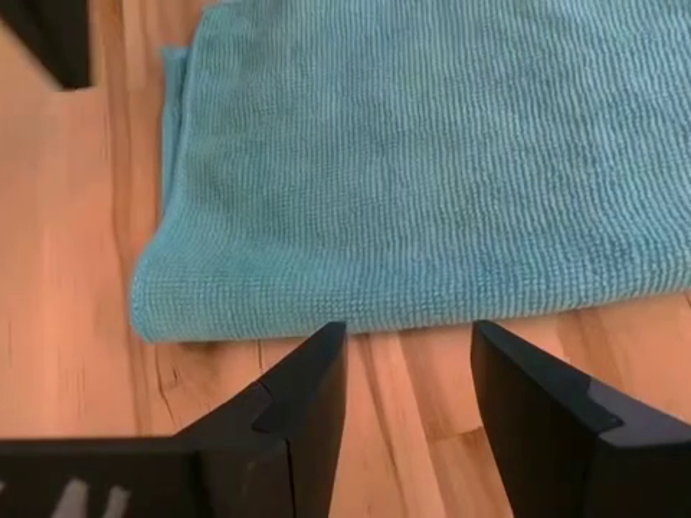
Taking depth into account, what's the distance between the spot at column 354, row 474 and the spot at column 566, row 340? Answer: 0.073 m
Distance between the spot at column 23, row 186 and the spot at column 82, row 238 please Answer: 0.048 m
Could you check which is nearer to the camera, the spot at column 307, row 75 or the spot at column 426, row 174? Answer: the spot at column 426, row 174
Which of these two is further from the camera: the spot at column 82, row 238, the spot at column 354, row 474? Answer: the spot at column 82, row 238
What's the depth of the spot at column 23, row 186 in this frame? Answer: 0.212 m
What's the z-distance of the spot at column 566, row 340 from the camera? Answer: 0.131 m
